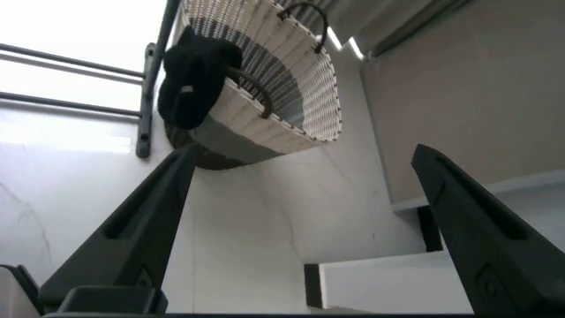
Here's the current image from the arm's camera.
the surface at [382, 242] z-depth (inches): 51.9
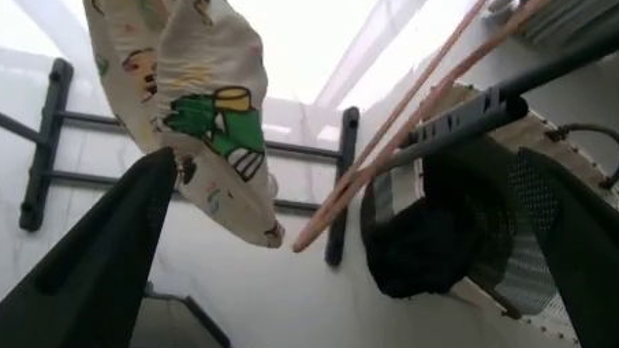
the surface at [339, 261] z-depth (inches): 44.8
